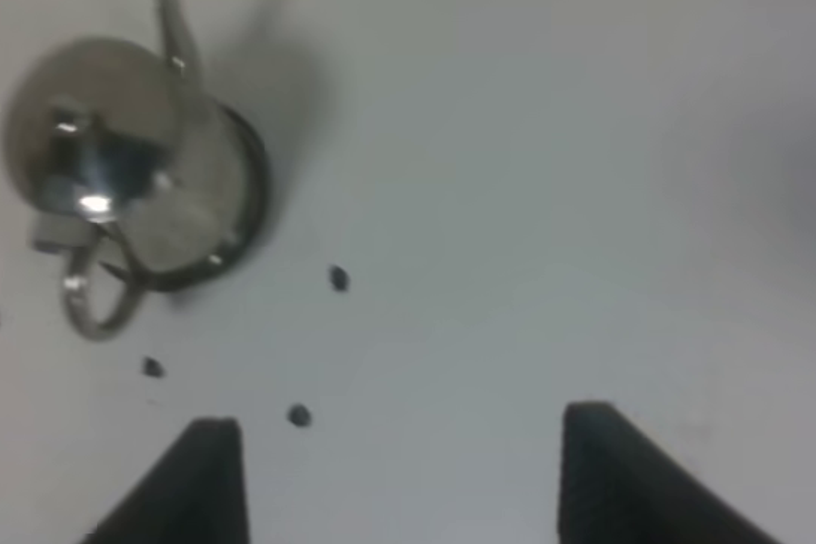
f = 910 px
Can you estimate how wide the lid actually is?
Approximately 66 mm
